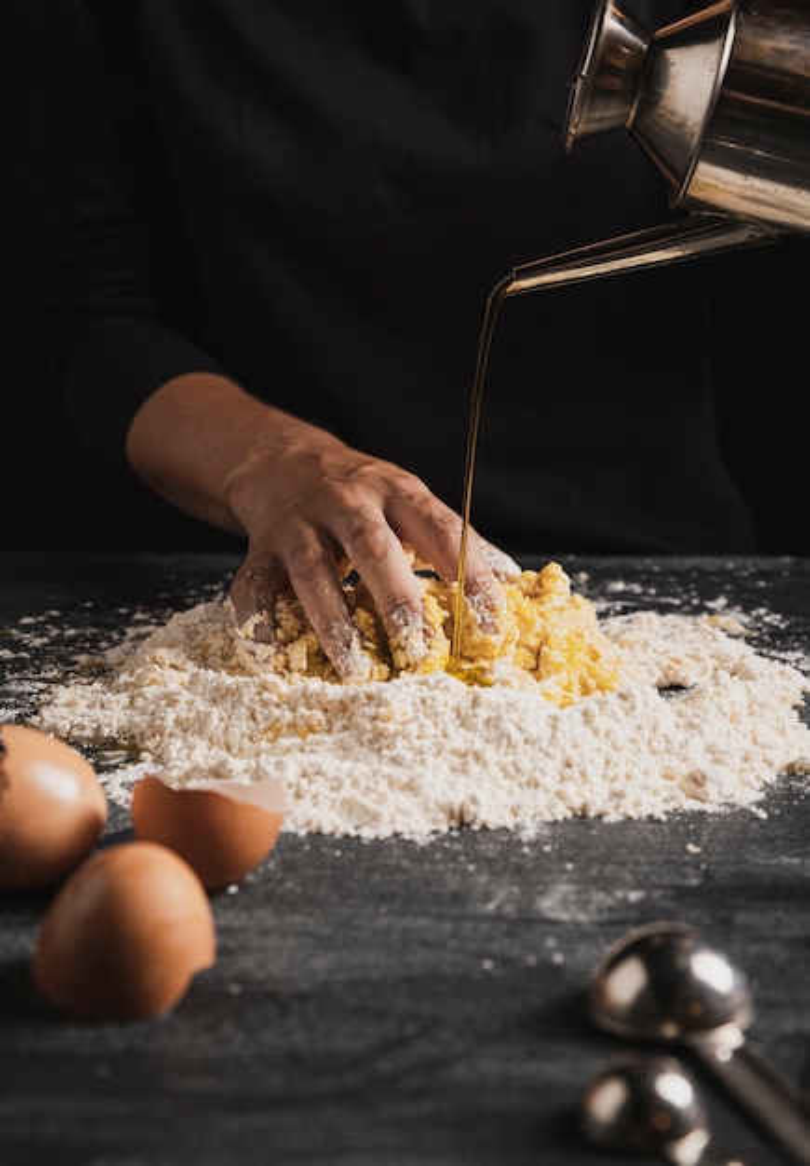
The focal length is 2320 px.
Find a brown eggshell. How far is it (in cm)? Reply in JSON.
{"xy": [125, 935], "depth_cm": 56.3}
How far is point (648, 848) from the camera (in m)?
0.66
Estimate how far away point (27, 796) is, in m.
0.61
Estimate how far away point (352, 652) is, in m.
0.76
